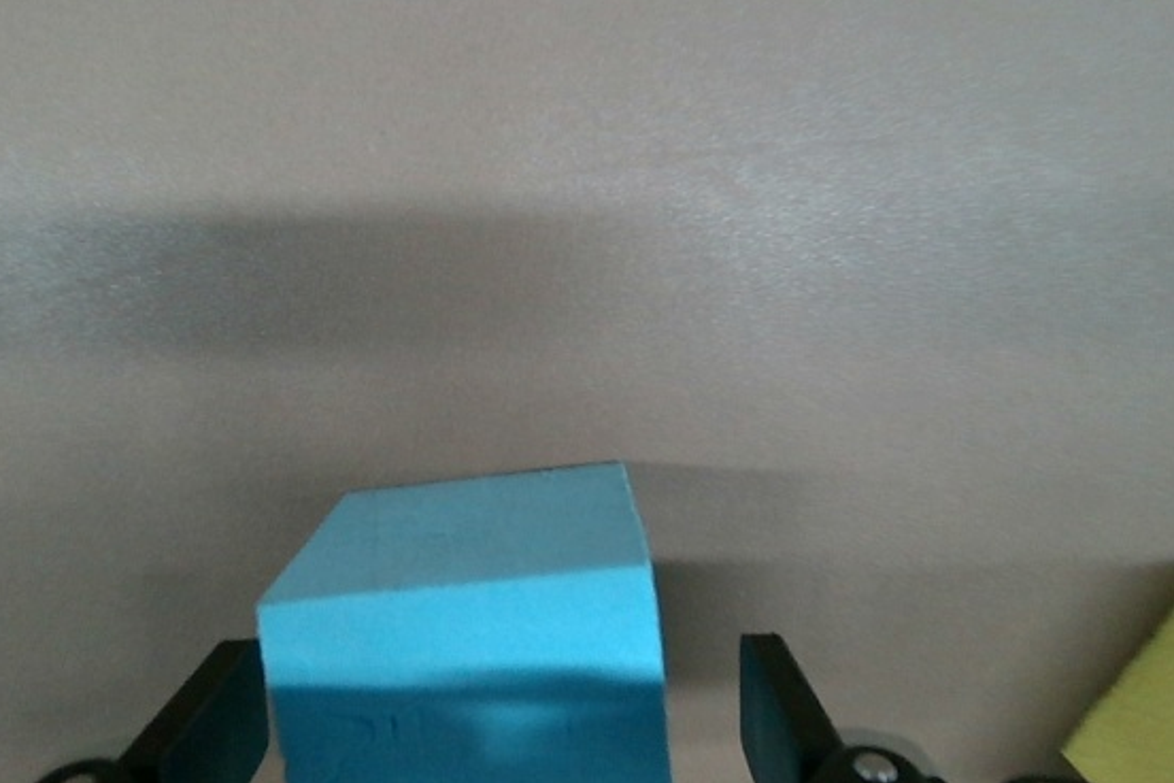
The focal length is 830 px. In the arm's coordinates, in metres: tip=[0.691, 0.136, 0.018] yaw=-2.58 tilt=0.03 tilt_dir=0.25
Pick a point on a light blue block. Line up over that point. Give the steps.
Light blue block: at (473, 675)
Going straight down, the gripper lands at: (503, 647)
Offset right in the picture ≈ -0.001 m
Offset up in the picture ≈ 0.016 m (measured parallel to the ground, though from here the point appears below the landing spot)
Picture right, in the arm's axes = (cos(yaw), sin(yaw)) = (cos(-2.58), sin(-2.58)) = (-0.846, -0.533)
Picture up, in the arm's axes = (-sin(yaw), cos(yaw)) = (0.533, -0.846)
Move = offset right · picture right + offset up · picture up = -0.001 · (-0.846, -0.533) + 0.016 · (0.533, -0.846) = (0.009, -0.013) m
Target = tip + move = (0.691, 0.136) + (0.009, -0.013) = (0.700, 0.123) m
Length of the move = √(0.009² + (-0.013)²) = 0.016 m
Lined up before the move (within 0.02 m)? 0.016 < 0.02, so yes
